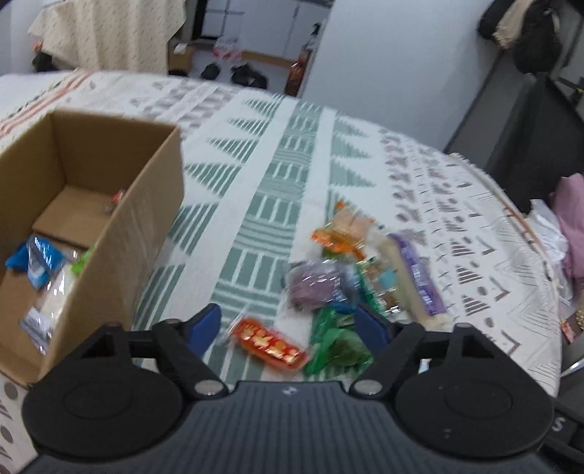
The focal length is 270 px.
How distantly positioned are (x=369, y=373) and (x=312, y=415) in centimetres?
2.3

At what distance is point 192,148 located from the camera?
1.095ft

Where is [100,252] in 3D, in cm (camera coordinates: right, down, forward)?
(-9.2, 0.5, 10.9)

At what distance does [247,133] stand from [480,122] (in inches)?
53.95

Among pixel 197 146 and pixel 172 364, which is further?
pixel 197 146

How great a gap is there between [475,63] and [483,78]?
0.327 feet

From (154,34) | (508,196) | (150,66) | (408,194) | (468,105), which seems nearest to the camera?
(408,194)

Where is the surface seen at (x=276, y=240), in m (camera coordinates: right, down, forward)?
(-0.012, -0.002, 0.264)

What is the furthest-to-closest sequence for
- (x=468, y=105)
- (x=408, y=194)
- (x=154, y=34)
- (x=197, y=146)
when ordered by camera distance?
(x=468, y=105), (x=154, y=34), (x=408, y=194), (x=197, y=146)

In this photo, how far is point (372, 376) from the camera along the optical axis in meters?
0.064

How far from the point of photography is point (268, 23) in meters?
1.917

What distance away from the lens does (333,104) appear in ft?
4.544

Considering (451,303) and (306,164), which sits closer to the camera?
(451,303)

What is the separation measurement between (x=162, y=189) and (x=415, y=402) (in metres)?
0.192

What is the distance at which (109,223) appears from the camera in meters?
0.115

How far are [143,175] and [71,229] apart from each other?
0.425 ft

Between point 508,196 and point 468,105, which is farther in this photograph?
point 468,105

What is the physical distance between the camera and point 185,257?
224 millimetres

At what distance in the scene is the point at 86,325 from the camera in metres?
0.099

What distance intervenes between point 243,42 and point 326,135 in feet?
8.165

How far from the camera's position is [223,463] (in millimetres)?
36

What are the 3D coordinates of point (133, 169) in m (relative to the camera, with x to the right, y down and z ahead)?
(-0.140, -0.066, 0.209)

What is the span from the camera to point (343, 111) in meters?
1.401
